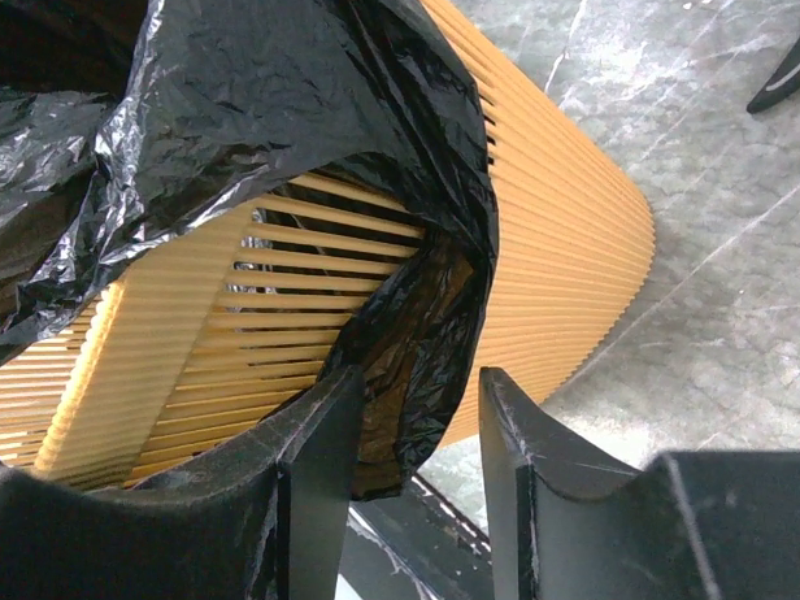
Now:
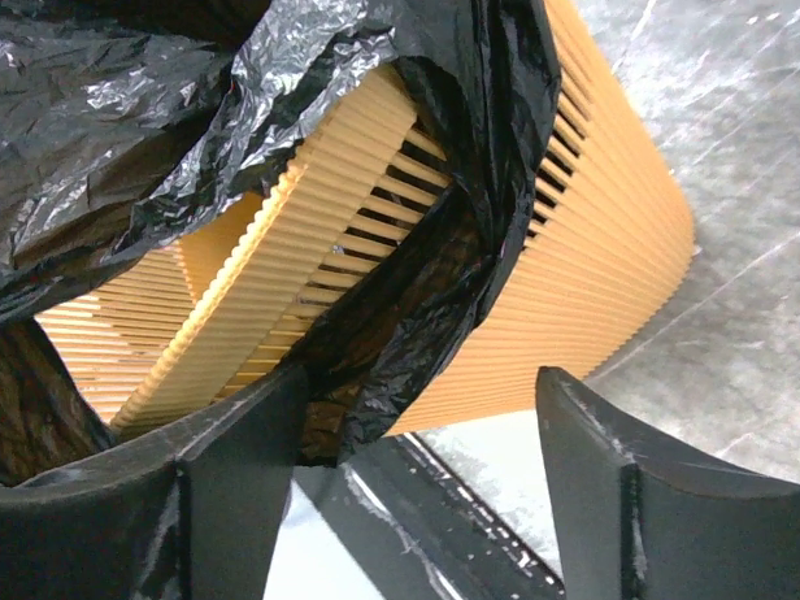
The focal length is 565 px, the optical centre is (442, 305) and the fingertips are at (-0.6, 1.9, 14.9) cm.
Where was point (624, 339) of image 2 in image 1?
[591, 347]
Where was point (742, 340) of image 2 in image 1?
[702, 339]
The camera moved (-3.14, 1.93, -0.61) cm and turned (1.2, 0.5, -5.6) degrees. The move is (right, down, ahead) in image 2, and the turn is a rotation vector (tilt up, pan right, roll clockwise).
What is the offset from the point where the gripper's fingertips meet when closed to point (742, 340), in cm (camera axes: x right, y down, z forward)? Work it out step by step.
In image 1: (702, 339)
Lens distortion: small
Corrected for the turn = (702, 339) rotated by (-1.2, -0.5, 5.6) degrees = (691, 376)
Disparity in x = 691 − 742 = -51 px
Pixels from centre = 691 − 442 = 249 px
Depth = (focal length × move right − pixels from centre × move ahead) / disparity = (565 × (-3.14) − 249 × (-0.61)) / (-51) = (-1774.1 − (-151.89)) / (-51) = -1622.21 / (-51) = 31.8 cm
Right of the camera = (x − centre x) × depth / focal length = (742 − 442) × 31.8 / 565 = 16.9 cm
Down from the camera = (y − centre y) × depth / focal length = (340 − 305) × 31.8 / 565 = 2.0 cm
Offset = (right, down, depth) − fingertips = (16.9, 2.0, 31.8) − (-0.6, 1.9, 14.9) = (17.5, 0.1, 16.9) cm
Would closing now pinch that exact spot? no
